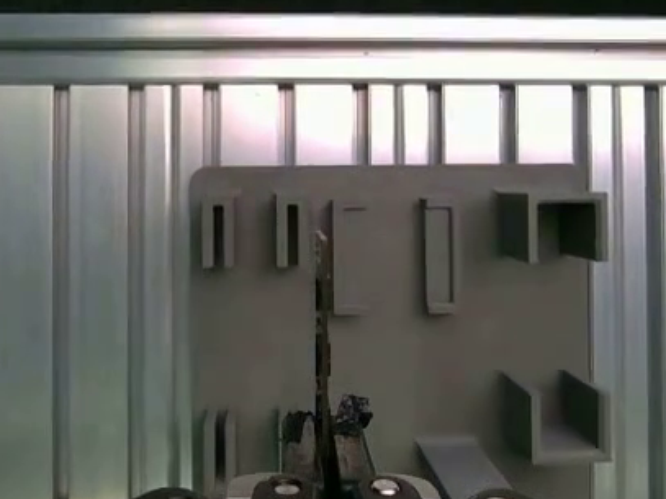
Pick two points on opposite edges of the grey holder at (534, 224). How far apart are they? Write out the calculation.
Actual size: about 5.0 cm
Edge pixels: (498, 226), (606, 226)
Apparent size = 606 - 498 = 108 px
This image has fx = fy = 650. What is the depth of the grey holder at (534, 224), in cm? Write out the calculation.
Depth = focal length * actual size / apparent size = 650 * 5.0 / 108 = 30.1 cm
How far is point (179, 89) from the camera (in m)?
0.344
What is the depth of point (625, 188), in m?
0.347
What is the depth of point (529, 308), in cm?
33.8
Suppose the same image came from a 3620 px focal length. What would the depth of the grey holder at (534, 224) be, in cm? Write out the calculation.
Depth = focal length * actual size / apparent size = 3620 * 5.0 / 108 = 167.6 cm
